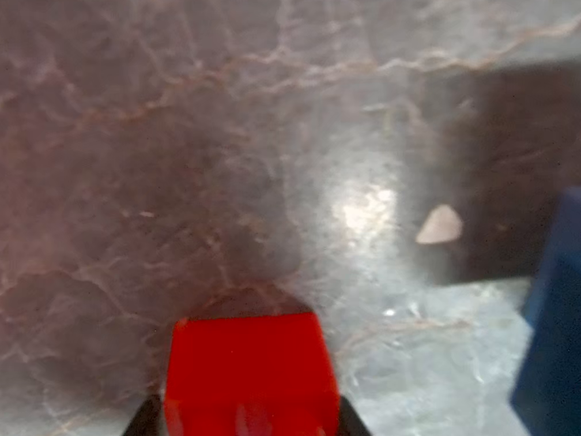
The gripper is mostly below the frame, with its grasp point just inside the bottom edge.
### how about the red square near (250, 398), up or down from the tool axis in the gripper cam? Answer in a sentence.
To aim directly at the red square near (250, 398), the end effector must shift, in its own camera frame, up.

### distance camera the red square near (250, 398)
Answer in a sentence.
Seen from the camera, the red square near (250, 398) lies at a depth of 71 mm.

